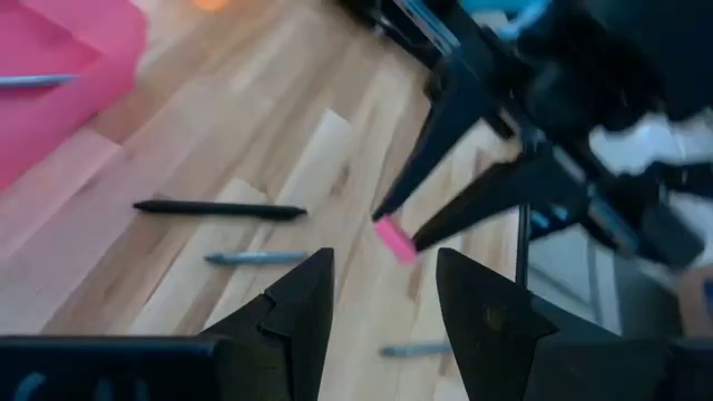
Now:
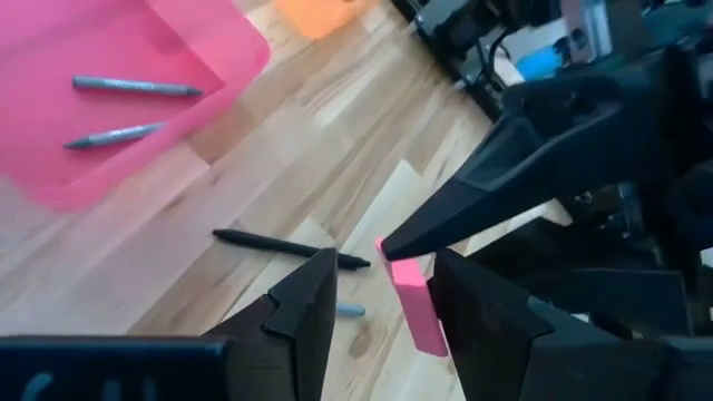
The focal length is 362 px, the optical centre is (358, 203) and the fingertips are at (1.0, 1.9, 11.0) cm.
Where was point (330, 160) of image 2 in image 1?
[250, 122]
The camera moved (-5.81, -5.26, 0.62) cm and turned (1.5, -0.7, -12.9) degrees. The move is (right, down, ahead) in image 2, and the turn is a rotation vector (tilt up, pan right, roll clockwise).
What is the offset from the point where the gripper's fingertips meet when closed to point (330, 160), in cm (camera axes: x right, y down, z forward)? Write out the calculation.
Same point in image 1: (250, 122)
Lens distortion: small
Without the rotation = (250, 122) rotated by (-1.5, 0.7, 12.9) degrees = (275, 111)
Shift in x = 275 - 330 = -55 px
Pixels from centre = 275 - 358 = -83 px
Depth = (focal length * move right - pixels from centre * move ahead) / shift = (362 * (-5.81) - (-83) * 0.62) / (-55) = (-2103.22 - (-51.46)) / (-55) = -2051.76 / (-55) = 37.3 cm
Right of the camera = (x - centre x) * depth / focal length = (330 - 358) * 37.3 / 362 = -2.9 cm
Down from the camera = (y - centre y) * depth / focal length = (160 - 203) * 37.3 / 362 = -4.4 cm
From the fingertips = (right, down, depth) - fingertips = (-2.9, -4.4, 37.3) - (1.0, 1.9, 11.0) = (-3.9, -6.3, 26.3) cm
If I closed now, would that point be between the fingertips? no
